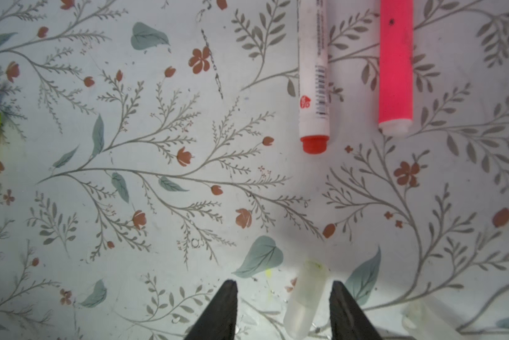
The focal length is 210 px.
[request] Specify the displacement of the fingertips to the pink plastic highlighter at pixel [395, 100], resolved along the gripper's left-right, up-down and forward-back axes. I need it in m. Count left and up and forward as positive.
[reply] [-0.056, 0.072, 0.042]
[request] How far does the red cap lie from the point of view of this shot, in m?
[reply] 0.110
[request] What vertical offset, in the gripper frame, lies between the red cap and the gripper's approach axis, in m? Positive means up.
[reply] 0.052
[request] I need to center on the red cap. Shift left or right?
[reply] right
